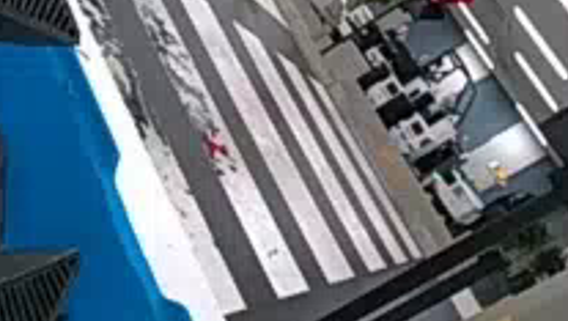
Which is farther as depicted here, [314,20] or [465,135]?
[465,135]

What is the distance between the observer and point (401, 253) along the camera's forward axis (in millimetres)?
5411

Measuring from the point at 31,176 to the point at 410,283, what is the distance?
127.9cm

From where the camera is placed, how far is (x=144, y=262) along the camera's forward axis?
310 mm

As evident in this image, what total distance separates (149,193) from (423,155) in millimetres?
9309

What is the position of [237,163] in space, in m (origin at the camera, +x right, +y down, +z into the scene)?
(-0.239, 0.013, 3.031)

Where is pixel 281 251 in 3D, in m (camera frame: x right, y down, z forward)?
(-0.015, 0.435, 2.891)

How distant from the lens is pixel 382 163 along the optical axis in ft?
24.64

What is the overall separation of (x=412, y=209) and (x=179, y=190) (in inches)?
214.86

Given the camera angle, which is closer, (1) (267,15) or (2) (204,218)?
(2) (204,218)

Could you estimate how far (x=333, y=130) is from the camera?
591.0cm

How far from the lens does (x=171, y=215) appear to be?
1.678ft

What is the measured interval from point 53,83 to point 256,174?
9.476 feet

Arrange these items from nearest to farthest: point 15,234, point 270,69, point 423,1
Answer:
point 15,234
point 270,69
point 423,1

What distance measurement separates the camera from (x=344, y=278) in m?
3.53

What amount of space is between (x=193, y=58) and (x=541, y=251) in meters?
11.37

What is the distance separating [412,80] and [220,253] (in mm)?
7490

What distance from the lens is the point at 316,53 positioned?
23.434ft

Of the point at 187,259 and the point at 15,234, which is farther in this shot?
the point at 187,259

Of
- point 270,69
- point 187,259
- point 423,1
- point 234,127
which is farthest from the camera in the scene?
point 423,1

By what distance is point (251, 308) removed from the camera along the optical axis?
229.9cm

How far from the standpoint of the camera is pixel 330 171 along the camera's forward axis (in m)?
4.76

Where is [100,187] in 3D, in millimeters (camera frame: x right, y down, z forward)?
(-98, 15, 317)
